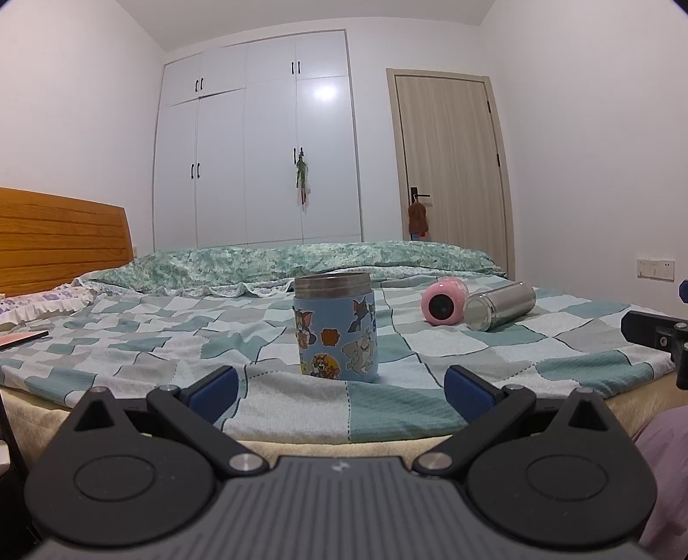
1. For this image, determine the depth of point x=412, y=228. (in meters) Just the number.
2.397
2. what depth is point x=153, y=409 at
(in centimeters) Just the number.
7.9
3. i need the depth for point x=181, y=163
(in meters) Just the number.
2.393
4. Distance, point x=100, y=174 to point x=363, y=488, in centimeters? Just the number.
248.6
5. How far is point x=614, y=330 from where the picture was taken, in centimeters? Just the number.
33.4
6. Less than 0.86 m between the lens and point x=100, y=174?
Nope.
